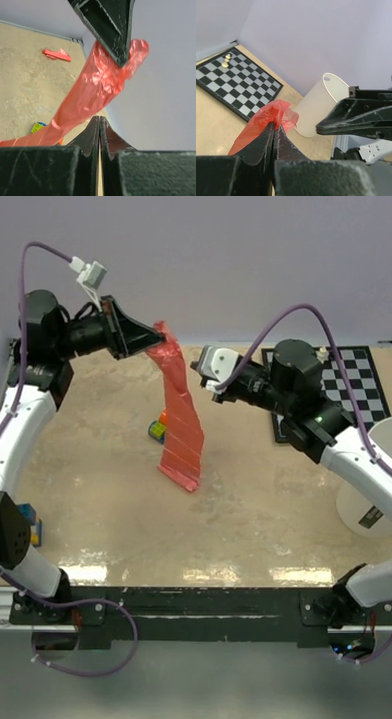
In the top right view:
From the lens, the checkerboard at [244, 88] is about 25.8in away.
In the comparison between the surface at [370, 164] and the surface at [321, 41], the closer to the camera is the surface at [370, 164].
Between the surface at [345, 8] and the surface at [196, 80], the lens is nearest to the surface at [196, 80].
The segment joining the checkerboard at [244, 88] and the surface at [370, 164] has a length of 22.4in.
The depth at the surface at [240, 11] is 28.4in.
